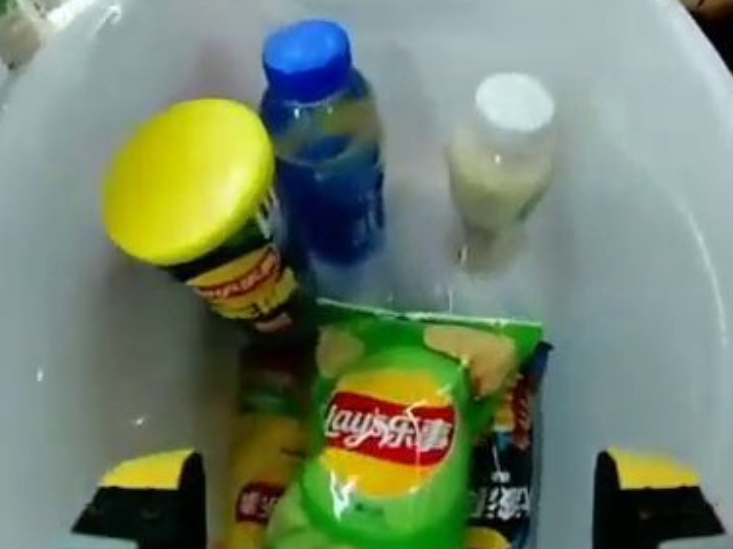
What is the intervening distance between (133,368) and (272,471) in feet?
0.341

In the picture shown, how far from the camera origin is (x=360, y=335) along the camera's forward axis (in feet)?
0.723

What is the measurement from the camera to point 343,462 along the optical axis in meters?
0.171

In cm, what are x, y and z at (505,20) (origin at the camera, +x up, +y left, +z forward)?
(15.1, -8.0, 20.1)

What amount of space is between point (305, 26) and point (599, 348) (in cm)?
25.0

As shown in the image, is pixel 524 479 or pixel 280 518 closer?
pixel 280 518

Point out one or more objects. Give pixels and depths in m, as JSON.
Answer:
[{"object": "yellow-lidded can", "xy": [202, 202], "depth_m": 0.130}, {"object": "white basket", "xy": [700, 139], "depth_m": 0.122}]

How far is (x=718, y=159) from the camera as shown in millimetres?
113

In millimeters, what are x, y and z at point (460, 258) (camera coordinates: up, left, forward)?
(12, -75, 322)

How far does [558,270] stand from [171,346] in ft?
0.911

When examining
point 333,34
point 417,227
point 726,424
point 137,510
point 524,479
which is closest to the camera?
point 137,510

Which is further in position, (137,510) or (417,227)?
(417,227)

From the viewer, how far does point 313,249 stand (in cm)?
29.3

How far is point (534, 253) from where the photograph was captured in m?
0.319

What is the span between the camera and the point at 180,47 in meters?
0.201

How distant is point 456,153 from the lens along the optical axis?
0.213 metres

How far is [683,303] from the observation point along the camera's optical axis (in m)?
0.140

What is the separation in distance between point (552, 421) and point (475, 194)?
173 mm
